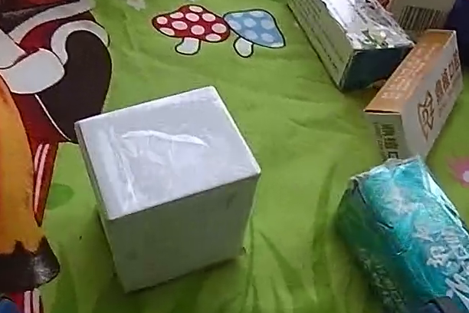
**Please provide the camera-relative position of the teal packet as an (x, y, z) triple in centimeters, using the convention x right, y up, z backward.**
(5.6, -2.2, -13.2)

